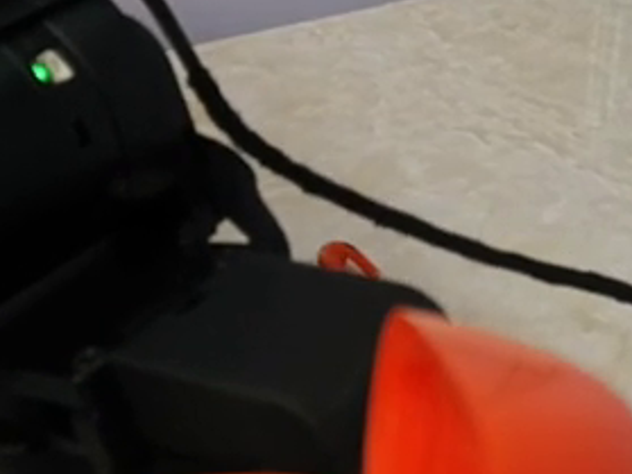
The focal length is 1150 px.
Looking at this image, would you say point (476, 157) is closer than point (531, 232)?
No

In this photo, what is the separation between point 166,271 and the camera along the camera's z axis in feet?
0.747

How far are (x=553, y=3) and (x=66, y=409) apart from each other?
0.718 metres

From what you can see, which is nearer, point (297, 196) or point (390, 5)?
point (297, 196)

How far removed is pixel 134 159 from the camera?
22.6 cm

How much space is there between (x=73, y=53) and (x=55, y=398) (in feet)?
0.220

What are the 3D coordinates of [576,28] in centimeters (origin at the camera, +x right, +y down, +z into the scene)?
(18.9, -14.9, 81.9)

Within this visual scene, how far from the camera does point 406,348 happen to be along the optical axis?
0.313 feet

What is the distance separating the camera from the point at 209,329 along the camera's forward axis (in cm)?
20.0

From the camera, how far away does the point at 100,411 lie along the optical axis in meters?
0.198

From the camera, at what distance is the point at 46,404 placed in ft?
0.690

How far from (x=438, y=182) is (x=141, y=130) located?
446 millimetres

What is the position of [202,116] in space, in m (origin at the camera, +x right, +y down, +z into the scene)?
(-0.069, -0.073, 0.699)

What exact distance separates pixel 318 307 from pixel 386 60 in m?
0.604

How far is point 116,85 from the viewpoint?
8.82 inches

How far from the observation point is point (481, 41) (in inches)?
31.72

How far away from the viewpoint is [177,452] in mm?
198

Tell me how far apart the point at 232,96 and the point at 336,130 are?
0.272ft

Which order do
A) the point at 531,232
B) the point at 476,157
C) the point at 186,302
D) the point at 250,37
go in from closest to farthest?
the point at 186,302 → the point at 531,232 → the point at 476,157 → the point at 250,37

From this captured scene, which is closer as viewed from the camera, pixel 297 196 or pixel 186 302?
pixel 186 302

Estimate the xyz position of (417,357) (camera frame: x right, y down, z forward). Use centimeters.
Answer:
(0.8, 1.0, 9.3)

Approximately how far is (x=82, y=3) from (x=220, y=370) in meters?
0.088

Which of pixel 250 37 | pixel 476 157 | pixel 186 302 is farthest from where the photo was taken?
pixel 250 37
